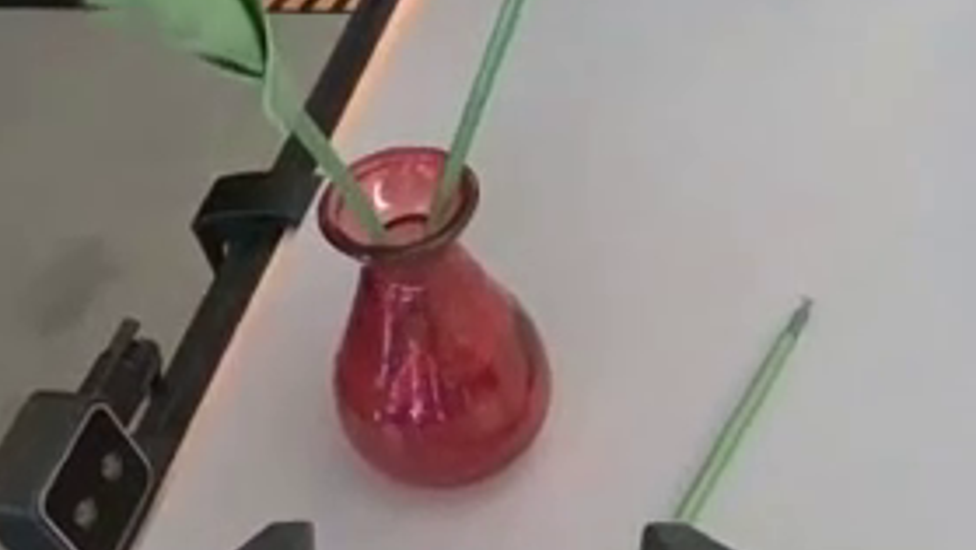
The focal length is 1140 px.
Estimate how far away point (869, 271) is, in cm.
38.2
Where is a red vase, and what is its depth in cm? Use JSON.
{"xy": [439, 359], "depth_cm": 33.3}
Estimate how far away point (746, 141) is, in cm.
43.1
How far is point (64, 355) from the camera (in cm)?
160.7
